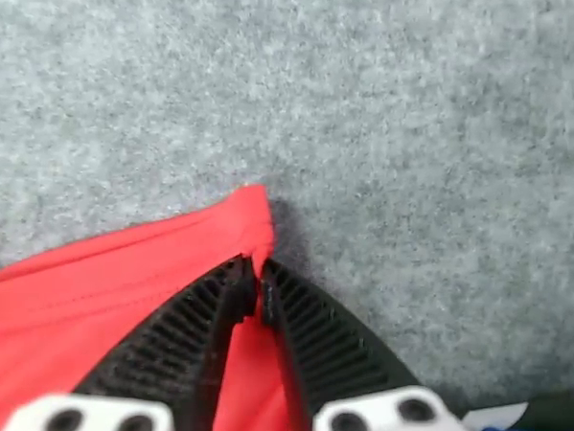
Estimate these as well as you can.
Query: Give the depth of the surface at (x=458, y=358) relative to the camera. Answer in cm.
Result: 13.7 centimeters
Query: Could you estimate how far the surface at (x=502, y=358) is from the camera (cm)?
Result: 13.7 centimeters
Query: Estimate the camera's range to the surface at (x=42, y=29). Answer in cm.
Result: 13.1 centimeters
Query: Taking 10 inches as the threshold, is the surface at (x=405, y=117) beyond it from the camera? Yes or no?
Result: No
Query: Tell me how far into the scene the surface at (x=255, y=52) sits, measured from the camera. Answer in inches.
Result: 5.1 inches
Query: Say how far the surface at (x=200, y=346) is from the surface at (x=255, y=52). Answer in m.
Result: 0.086 meters
